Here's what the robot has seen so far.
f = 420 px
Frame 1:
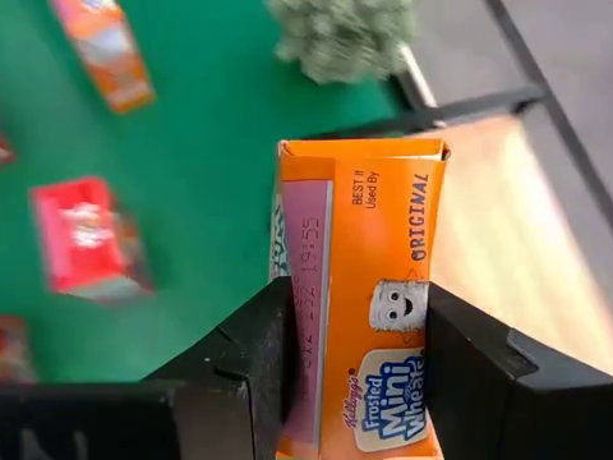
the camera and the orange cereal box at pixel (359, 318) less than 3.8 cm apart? No
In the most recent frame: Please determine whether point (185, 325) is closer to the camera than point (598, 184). Yes
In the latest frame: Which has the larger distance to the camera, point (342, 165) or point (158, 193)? point (158, 193)
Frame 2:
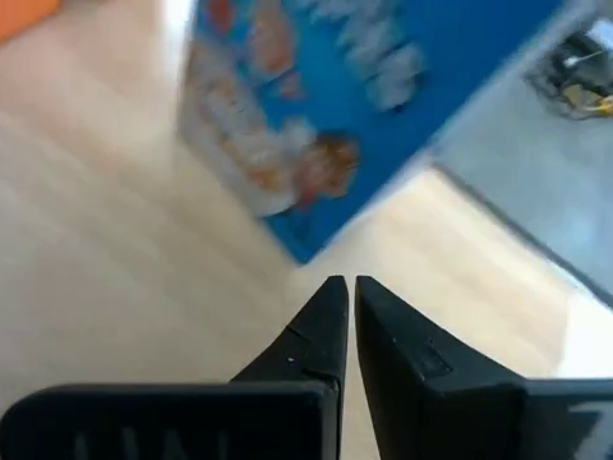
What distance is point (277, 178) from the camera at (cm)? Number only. 12.9
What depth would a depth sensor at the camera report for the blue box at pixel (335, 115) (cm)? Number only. 9.8
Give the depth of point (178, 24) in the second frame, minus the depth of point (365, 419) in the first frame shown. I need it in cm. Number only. 9.2
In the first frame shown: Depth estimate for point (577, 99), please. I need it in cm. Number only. 155.7
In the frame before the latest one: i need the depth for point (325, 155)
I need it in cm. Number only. 8.4
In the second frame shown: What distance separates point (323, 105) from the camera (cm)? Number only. 9.9
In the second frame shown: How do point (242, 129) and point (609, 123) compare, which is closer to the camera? point (242, 129)
